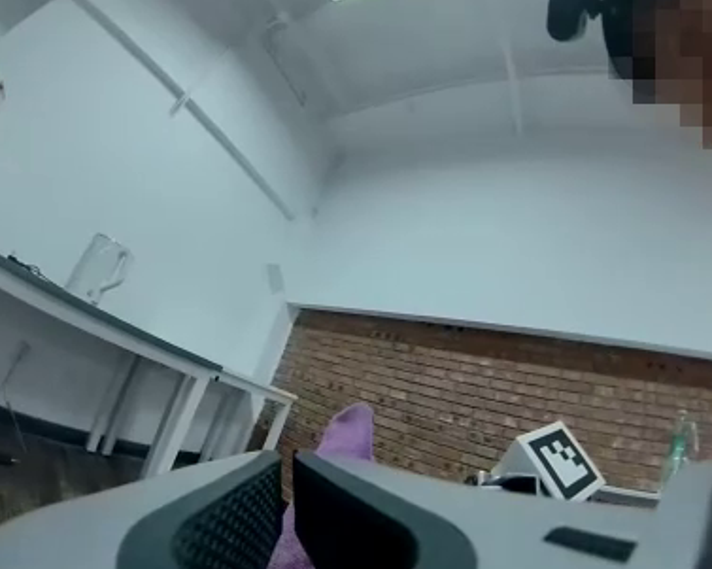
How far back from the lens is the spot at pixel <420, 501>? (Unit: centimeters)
6.5
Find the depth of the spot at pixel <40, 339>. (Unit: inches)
31.0
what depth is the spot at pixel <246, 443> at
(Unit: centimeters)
177.8
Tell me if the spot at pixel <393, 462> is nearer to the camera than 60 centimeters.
No
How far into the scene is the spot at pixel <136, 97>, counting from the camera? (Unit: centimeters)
116.6
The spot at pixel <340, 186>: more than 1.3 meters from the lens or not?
Yes
